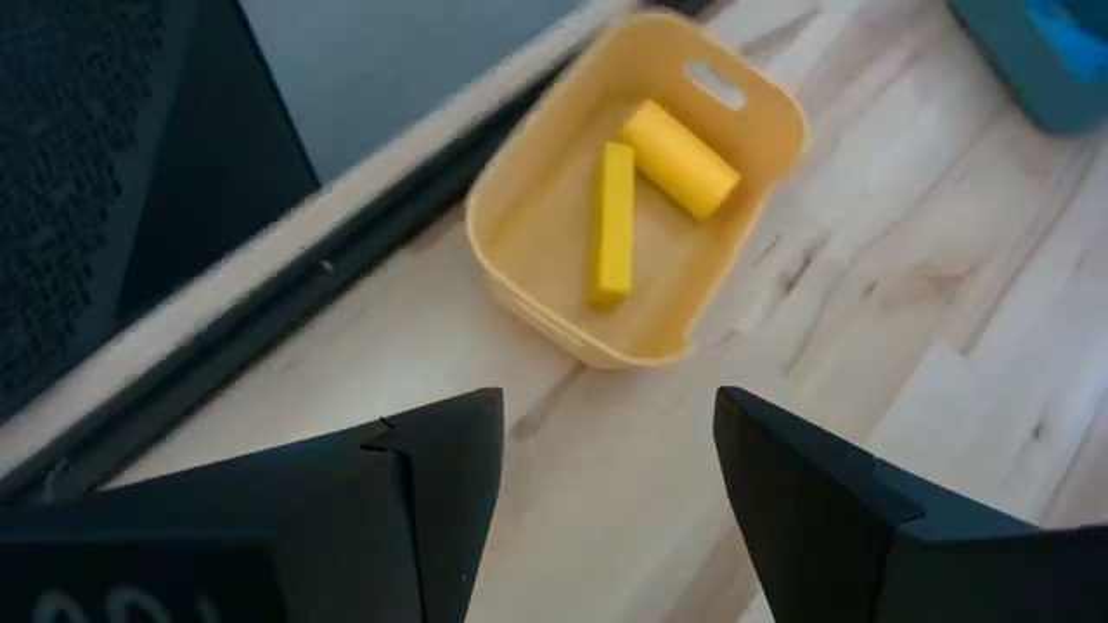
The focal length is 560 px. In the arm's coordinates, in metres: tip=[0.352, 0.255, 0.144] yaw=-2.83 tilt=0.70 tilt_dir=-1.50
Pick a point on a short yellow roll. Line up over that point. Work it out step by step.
Short yellow roll: pixel (681, 160)
Spot straight below the gripper: (520, 466)
Offset right in the picture: about 0.071 m
Offset up in the picture: about 0.142 m
Picture right, in the arm's axes = (cos(yaw), sin(yaw)) = (cos(-2.83), sin(-2.83)) = (-0.952, -0.307)
Picture up, in the arm's axes = (-sin(yaw), cos(yaw)) = (0.307, -0.952)
Move = offset right * picture right + offset up * picture up = 0.071 * (-0.952, -0.307) + 0.142 * (0.307, -0.952) = (-0.024, -0.157) m
New position = tip + move = (0.352, 0.255) + (-0.024, -0.157) = (0.328, 0.098) m
Distance to move = sqrt((-0.024)^2 + (-0.157)^2) = 0.159 m
Lined up to begin with (within 0.02 m)? 0.159 >= 0.02, so no
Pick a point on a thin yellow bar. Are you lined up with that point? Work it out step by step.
Thin yellow bar: pixel (613, 220)
Spot straight below the gripper: (520, 466)
Offset right in the picture: about 0.038 m
Offset up in the picture: about 0.108 m
Picture right, in the arm's axes = (cos(yaw), sin(yaw)) = (cos(-2.83), sin(-2.83)) = (-0.952, -0.307)
Picture up, in the arm's axes = (-sin(yaw), cos(yaw)) = (0.307, -0.952)
Move = offset right * picture right + offset up * picture up = 0.038 * (-0.952, -0.307) + 0.108 * (0.307, -0.952) = (-0.003, -0.114) m
New position = tip + move = (0.352, 0.255) + (-0.003, -0.114) = (0.349, 0.141) m
Distance to move = sqrt((-0.003)^2 + (-0.114)^2) = 0.114 m
Lined up (within 0.02 m)? 0.114 >= 0.02, so no
